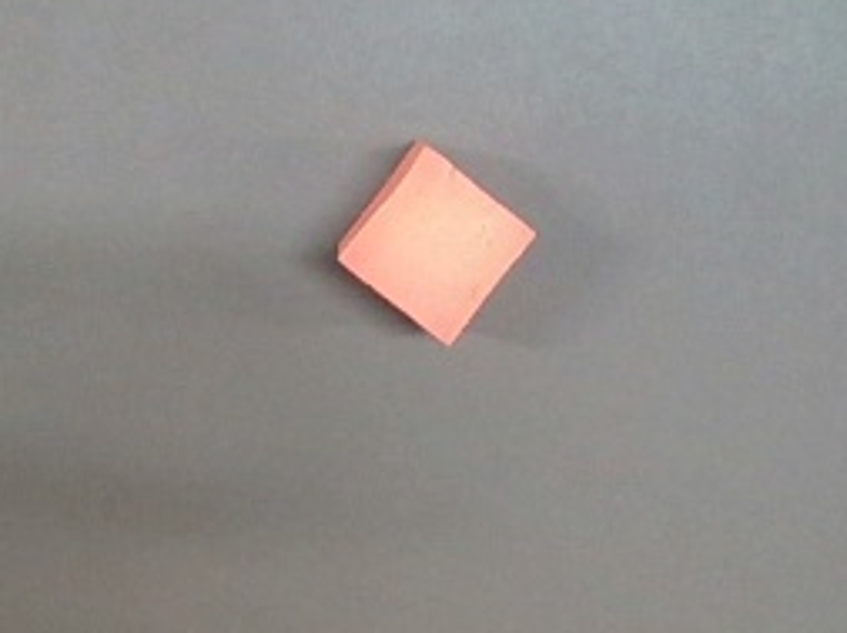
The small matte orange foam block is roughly 7 cm across.
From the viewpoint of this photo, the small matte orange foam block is 57 cm away.
